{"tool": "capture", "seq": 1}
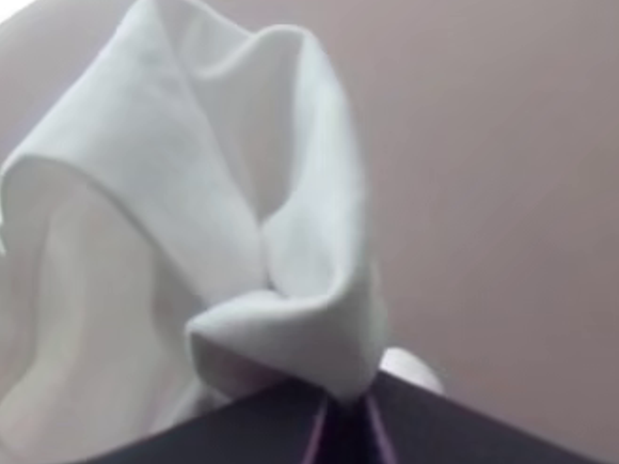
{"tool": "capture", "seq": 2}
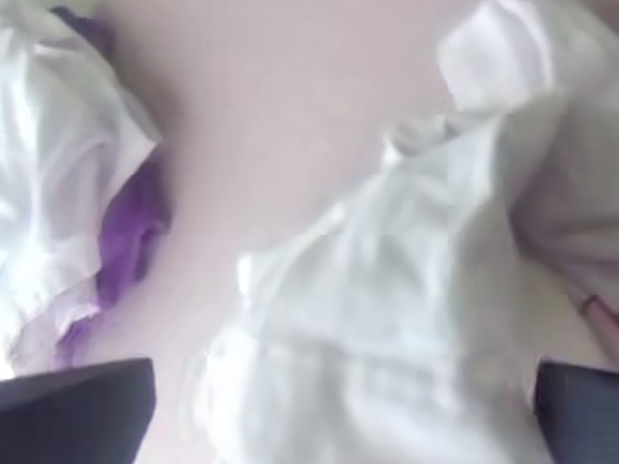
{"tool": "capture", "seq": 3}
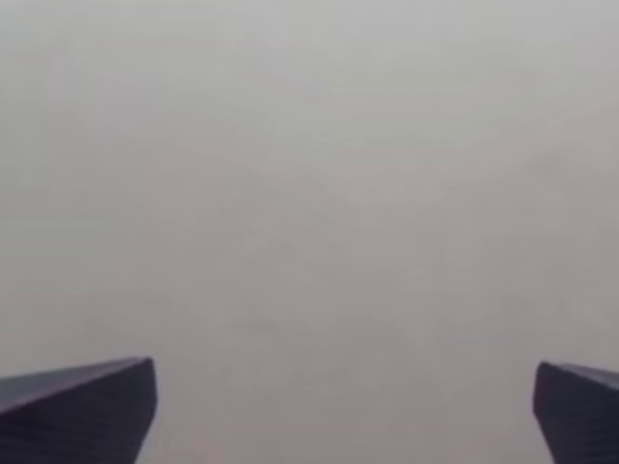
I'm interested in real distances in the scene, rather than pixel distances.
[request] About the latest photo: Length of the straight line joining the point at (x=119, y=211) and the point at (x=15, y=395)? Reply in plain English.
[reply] 211 mm or so.
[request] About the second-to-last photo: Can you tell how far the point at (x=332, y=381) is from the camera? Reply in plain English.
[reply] Roughly 123 mm from the viewpoint.
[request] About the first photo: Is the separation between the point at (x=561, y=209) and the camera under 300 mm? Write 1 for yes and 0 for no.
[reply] 0
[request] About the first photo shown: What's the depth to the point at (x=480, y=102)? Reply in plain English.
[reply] Estimated at 442 mm.
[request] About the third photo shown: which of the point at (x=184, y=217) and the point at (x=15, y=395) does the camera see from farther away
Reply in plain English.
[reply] It's the point at (x=184, y=217).
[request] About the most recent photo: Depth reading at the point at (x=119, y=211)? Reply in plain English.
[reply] Close to 276 mm.
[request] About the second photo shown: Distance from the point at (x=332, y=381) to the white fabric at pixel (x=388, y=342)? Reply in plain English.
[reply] Close to 14 mm.
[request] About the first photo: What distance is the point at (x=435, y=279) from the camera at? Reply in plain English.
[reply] I'd say 393 mm.
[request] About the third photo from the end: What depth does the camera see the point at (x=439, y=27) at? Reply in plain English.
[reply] 470 mm.
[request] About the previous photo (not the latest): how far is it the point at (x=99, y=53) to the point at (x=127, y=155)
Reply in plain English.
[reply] Around 119 mm, point to point.
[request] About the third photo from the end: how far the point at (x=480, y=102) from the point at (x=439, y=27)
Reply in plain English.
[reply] roughly 74 mm
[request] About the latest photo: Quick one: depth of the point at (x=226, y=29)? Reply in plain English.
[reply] About 330 mm.
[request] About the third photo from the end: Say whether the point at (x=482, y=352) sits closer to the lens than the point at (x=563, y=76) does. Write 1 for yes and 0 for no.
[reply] 1
